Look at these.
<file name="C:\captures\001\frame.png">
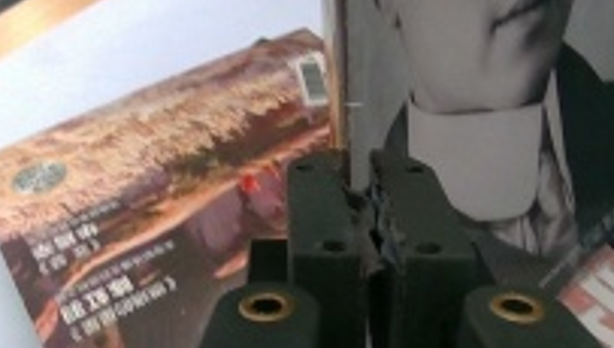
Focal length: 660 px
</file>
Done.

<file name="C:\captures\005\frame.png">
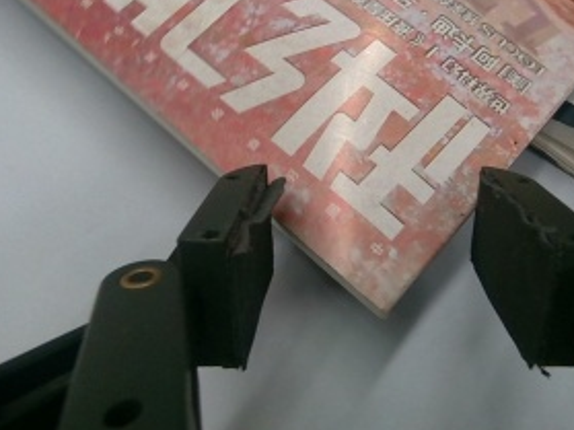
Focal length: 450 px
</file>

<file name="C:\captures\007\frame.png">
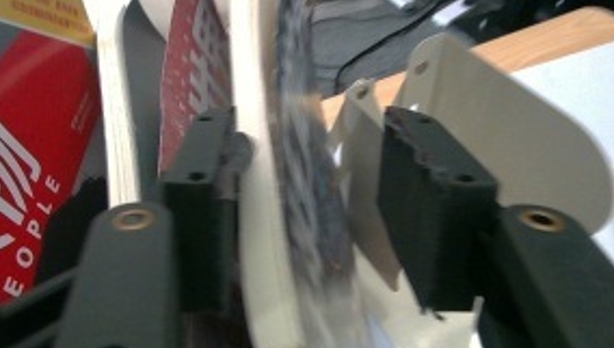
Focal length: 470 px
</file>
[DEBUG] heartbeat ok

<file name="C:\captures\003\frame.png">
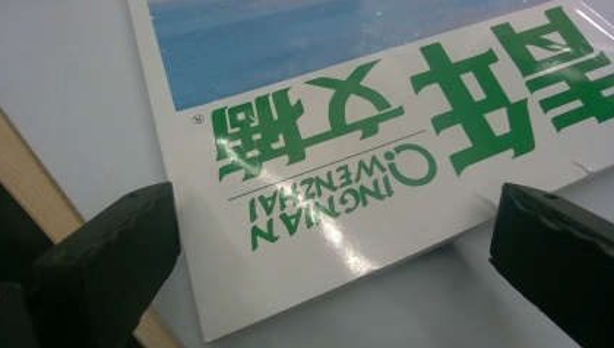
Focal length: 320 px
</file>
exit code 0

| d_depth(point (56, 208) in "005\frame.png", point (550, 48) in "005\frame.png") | 0.023 metres |
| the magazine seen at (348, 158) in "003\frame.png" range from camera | 0.113 metres |
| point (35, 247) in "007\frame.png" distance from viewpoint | 0.141 metres |
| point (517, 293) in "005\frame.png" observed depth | 0.074 metres |
